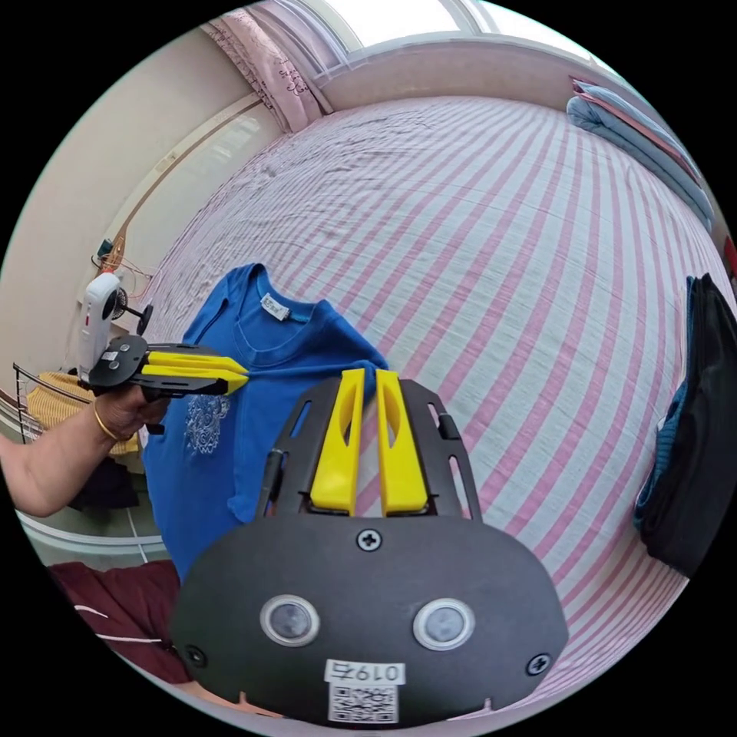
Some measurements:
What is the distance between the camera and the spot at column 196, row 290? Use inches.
About 21.3 inches
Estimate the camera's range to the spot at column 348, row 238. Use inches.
About 11.5 inches
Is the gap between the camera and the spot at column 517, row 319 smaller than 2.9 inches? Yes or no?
No
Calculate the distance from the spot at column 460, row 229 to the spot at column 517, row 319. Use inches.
About 5.5 inches
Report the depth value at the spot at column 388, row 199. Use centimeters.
About 28.6 centimeters
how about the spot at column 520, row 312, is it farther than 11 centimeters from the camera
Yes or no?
Yes
